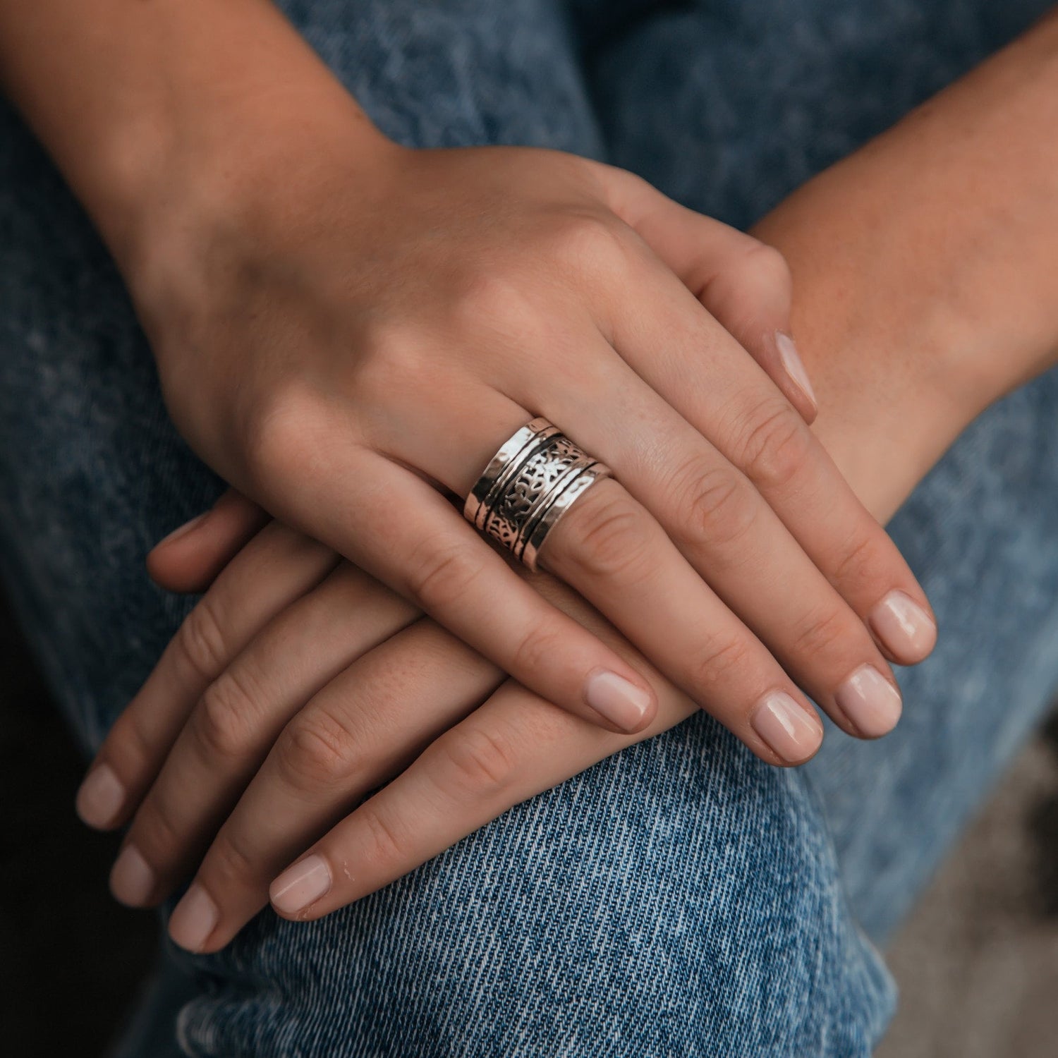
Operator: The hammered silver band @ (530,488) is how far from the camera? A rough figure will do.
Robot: 27cm from the camera.
